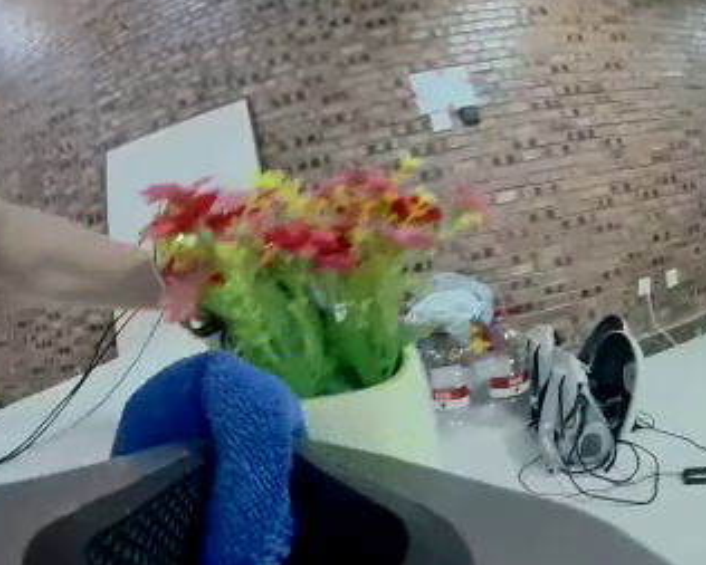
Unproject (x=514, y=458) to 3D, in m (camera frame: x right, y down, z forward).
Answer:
(0.682, 0.697, 1.292)

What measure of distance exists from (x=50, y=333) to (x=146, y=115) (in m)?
1.61

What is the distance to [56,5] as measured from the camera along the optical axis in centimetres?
141.7

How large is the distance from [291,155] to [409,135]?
1.958 feet

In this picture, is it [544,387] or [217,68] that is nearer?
[544,387]

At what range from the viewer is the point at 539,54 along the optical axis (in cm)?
161.7

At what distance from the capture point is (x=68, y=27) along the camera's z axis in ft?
4.75

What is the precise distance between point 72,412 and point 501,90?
6.887 ft

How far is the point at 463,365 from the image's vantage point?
5.134 ft

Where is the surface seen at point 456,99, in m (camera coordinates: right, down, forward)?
(0.561, -0.907, 1.621)

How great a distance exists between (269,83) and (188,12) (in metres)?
0.77

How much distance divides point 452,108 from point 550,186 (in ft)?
2.08

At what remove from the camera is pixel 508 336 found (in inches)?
60.54

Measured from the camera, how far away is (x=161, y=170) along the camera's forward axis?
4.873 feet

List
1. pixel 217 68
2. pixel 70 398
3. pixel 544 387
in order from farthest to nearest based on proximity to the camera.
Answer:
pixel 217 68
pixel 544 387
pixel 70 398

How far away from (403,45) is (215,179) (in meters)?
1.20

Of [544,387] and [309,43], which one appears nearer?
[544,387]

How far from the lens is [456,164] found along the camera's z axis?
165.1 cm

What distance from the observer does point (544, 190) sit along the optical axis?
66.30 inches

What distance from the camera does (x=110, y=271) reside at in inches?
10.72

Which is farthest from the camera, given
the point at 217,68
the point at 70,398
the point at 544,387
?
the point at 217,68

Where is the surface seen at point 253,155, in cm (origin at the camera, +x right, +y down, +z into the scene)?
(-44.8, -60.8, 147.7)
